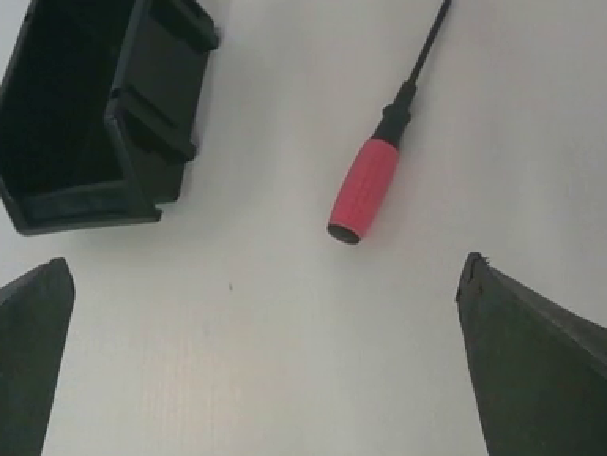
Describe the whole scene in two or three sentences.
A pale, smooth surface fills most of the view, with an empty black bin at the upper left and a screwdriver with a red and black handle to the right of it. The screwdriver's dark shaft runs up out of the top of the frame. Two dark gripper fingers reach in from the lower left and lower right.

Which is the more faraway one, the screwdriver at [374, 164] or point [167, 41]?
Point [167, 41].

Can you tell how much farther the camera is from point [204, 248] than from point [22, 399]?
27.3 cm.

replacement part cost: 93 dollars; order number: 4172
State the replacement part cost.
93 dollars

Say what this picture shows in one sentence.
A red-handled screwdriver and a black bin sit on a pale surface, with dark gripper fingers at the lower left and right edges.

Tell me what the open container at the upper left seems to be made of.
It seems to be made of plastic.

